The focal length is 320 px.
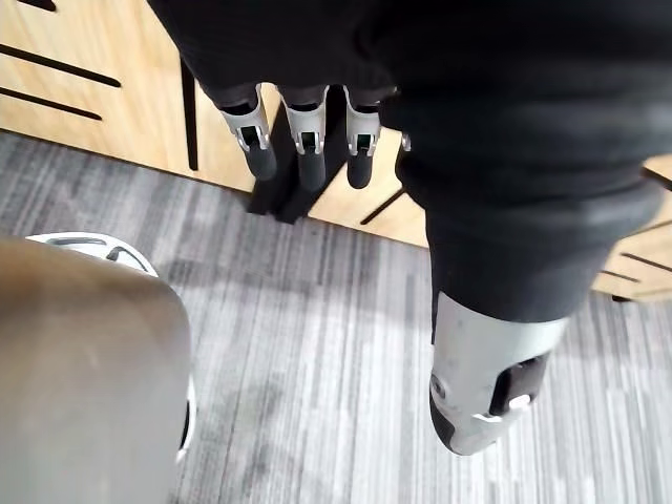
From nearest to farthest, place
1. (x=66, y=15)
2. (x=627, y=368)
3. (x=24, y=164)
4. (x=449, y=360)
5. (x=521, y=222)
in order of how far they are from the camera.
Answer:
(x=521, y=222) → (x=449, y=360) → (x=66, y=15) → (x=24, y=164) → (x=627, y=368)

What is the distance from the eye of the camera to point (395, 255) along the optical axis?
2.758 ft

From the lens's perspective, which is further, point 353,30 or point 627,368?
point 627,368

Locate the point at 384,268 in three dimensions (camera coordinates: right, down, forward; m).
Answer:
(0.103, 0.018, 0.821)

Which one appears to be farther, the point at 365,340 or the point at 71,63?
the point at 365,340

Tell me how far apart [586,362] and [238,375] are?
3.356 ft

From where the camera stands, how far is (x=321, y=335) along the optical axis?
72.0 cm

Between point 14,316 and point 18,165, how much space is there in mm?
742

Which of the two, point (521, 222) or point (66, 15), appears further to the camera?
point (66, 15)

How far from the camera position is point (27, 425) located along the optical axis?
10.0cm

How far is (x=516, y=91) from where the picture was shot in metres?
0.047

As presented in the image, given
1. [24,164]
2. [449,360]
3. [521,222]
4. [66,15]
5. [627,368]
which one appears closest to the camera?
[521,222]

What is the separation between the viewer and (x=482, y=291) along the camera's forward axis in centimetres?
7.4

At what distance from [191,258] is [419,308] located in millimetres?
553

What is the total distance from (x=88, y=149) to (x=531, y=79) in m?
0.771

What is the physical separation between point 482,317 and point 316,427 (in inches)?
27.05

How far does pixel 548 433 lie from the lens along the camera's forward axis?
88.6cm

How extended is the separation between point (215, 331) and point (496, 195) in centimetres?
66.9

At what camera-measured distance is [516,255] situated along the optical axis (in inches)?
2.54

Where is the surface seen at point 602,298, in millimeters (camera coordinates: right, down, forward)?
(867, 126, 1073)

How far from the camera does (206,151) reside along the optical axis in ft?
1.855

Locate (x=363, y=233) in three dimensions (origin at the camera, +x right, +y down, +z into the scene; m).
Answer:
(0.049, -0.073, 0.826)

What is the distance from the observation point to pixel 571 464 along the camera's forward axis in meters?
0.885
